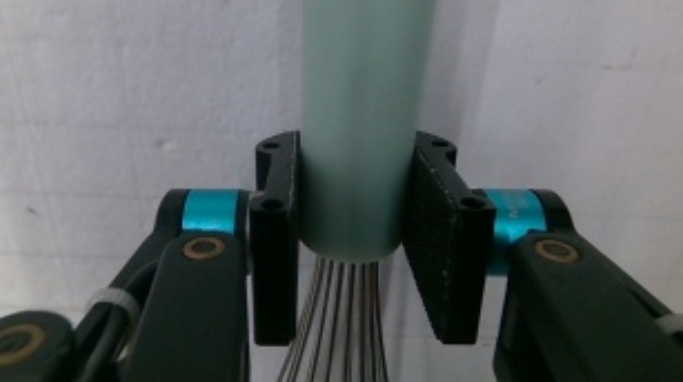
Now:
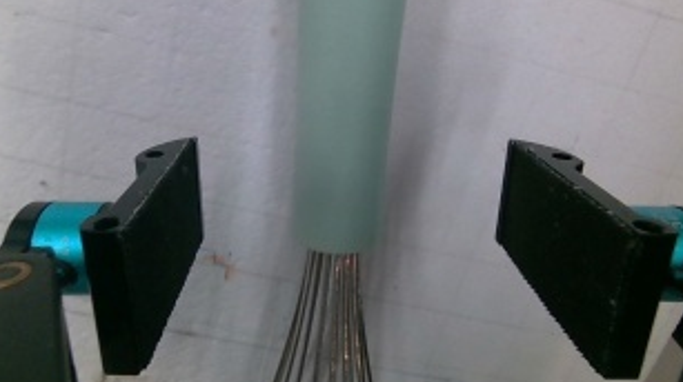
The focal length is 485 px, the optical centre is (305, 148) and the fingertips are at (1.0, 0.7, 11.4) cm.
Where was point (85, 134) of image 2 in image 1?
[55, 153]
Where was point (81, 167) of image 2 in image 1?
[62, 188]
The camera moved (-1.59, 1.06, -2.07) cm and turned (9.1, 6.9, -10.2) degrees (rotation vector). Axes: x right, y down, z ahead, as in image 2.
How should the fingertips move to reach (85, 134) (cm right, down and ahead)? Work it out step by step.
Match in image 1: (55, 153)
Lens distortion: small
With the camera's turn undone = (55, 153) rotated by (-9.1, -6.9, 10.2) degrees = (-30, 180)
Disparity in x = -30 − 85 = -115 px
Pixels from centre = -30 − 305 = -335 px
Depth = (focal length × move right − pixels from centre × move ahead) / disparity = (485 × (-1.59) − (-335) × (-2.07)) / (-115) = (-771.15 − 693.45) / (-115) = -1464.6 / (-115) = 12.7 cm
Right of the camera = (x − centre x) × depth / focal length = (85 − 305) × 12.7 / 485 = -5.8 cm
Down from the camera = (y − centre y) × depth / focal length = (134 − 148) × 12.7 / 485 = -0.4 cm
From the fingertips = (right, down, depth) − fingertips = (-5.8, -0.4, 12.7) − (1.0, 0.7, 11.4) = (-6.8, -1.1, 1.3) cm
Would closing now pinch that exact spot? no
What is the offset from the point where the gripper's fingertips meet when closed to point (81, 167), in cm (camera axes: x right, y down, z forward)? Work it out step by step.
Match in image 1: (62, 188)
Lens distortion: small
With the camera's turn undone = (62, 188) rotated by (-9.1, -6.9, 10.2) degrees = (-33, 219)
Disparity in x = -33 − 81 = -114 px
Pixels from centre = -33 − 305 = -338 px
Depth = (focal length × move right − pixels from centre × move ahead) / disparity = (485 × (-1.59) − (-338) × (-2.07)) / (-114) = (-771.15 − 699.66) / (-114) = -1470.81 / (-114) = 12.9 cm
Right of the camera = (x − centre x) × depth / focal length = (81 − 305) × 12.9 / 485 = -6.0 cm
Down from the camera = (y − centre y) × depth / focal length = (167 − 148) × 12.9 / 485 = 0.5 cm
From the fingertips = (right, down, depth) − fingertips = (-6.0, 0.5, 12.9) − (1.0, 0.7, 11.4) = (-7.0, -0.2, 1.5) cm
Would closing now pinch that exact spot? no
